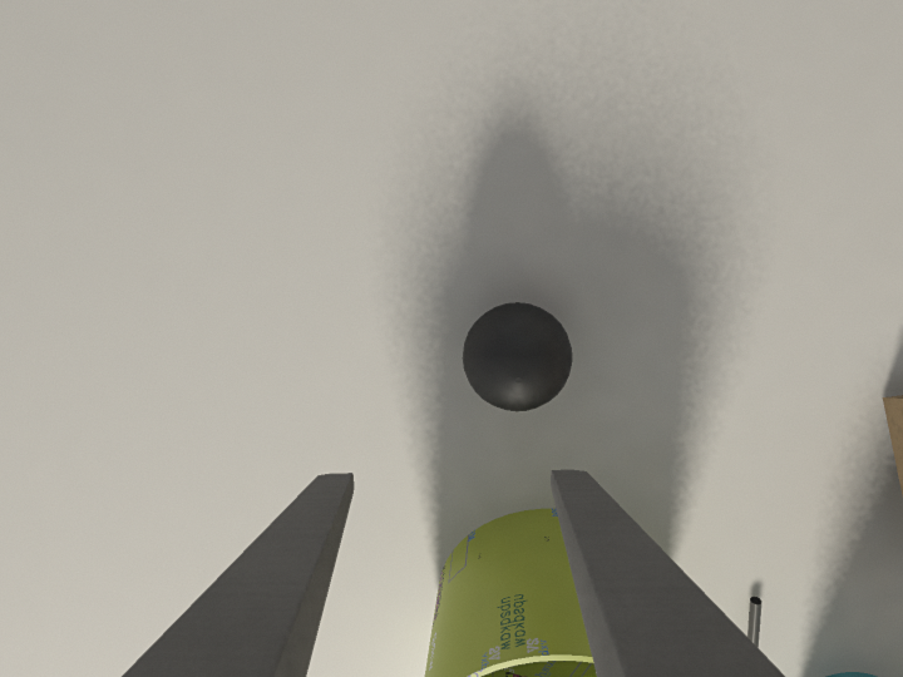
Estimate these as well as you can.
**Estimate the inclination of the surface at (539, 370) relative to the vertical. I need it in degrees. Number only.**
67

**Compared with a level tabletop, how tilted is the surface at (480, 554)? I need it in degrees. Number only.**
89

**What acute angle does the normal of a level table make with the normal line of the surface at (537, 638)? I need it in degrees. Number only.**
90

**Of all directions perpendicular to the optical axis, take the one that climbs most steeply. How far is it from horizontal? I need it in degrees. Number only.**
22

